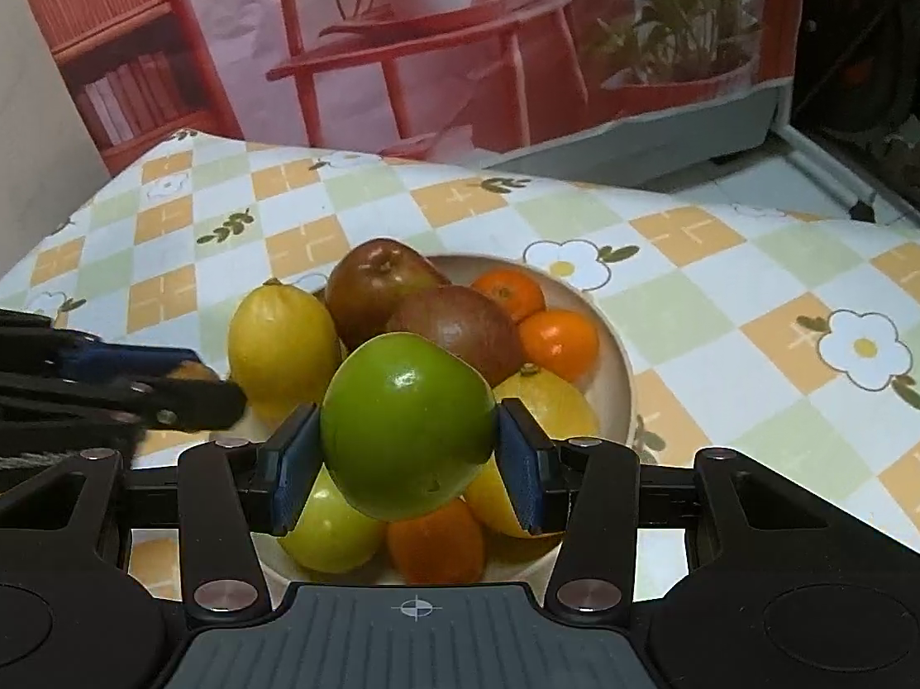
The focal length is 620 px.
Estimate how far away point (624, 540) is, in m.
0.07
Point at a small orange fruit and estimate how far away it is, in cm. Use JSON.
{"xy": [435, 548], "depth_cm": 20.8}
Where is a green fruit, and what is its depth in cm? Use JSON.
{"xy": [407, 414], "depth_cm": 12.4}
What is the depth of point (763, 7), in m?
0.92
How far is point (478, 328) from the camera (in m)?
0.24
